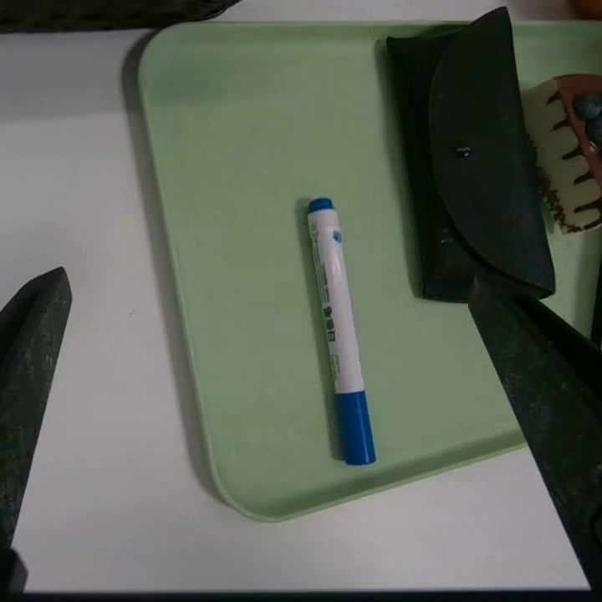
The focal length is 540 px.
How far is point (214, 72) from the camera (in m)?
0.307
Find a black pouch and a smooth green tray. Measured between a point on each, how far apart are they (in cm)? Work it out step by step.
Black pouch: at (471, 160), depth ≈ 30.4 cm
Smooth green tray: at (266, 94), depth ≈ 31.3 cm
Gap in the image plane ≈ 12.2 cm
Depth gap = 31.3 − 30.4 = 0.9 cm
Straight-line distance = √(gap in the image plane² + depth gap²) = √(12.2² + 0.9²) = 12.2 cm
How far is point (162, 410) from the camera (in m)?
0.273
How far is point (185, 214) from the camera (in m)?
0.289
